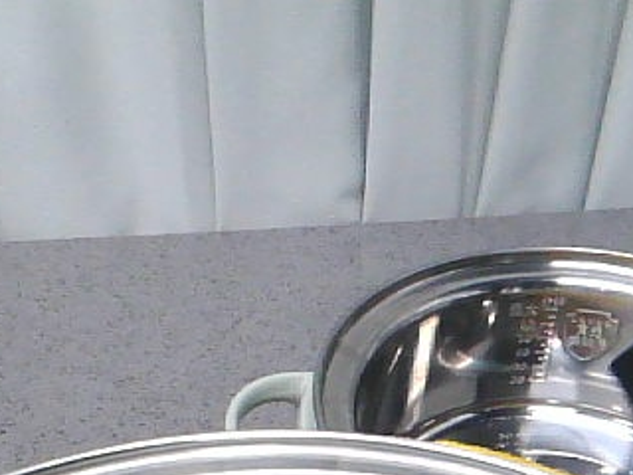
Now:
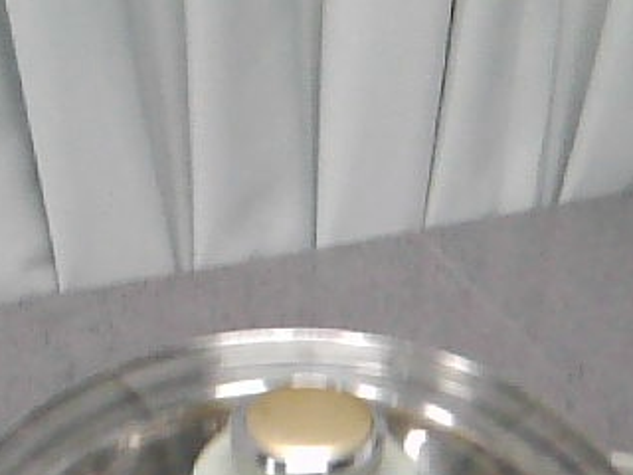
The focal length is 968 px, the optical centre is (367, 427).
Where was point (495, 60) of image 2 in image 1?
out of view
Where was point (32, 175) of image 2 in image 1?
[361, 117]
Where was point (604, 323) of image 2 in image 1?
out of view
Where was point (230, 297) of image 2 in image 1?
[506, 242]
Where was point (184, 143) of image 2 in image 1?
[489, 102]
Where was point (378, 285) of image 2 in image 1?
out of view
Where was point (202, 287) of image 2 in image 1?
[482, 232]
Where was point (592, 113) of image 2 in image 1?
out of view
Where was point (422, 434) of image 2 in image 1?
out of view
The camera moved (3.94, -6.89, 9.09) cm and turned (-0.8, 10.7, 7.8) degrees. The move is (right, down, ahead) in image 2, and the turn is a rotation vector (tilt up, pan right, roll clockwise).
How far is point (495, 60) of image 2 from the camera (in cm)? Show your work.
In image 1: out of view, so can't triangulate
Estimated depth ≈ 69.6 cm
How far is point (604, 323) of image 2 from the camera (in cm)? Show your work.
In image 1: out of view, so can't triangulate
Estimated depth ≈ 67.5 cm
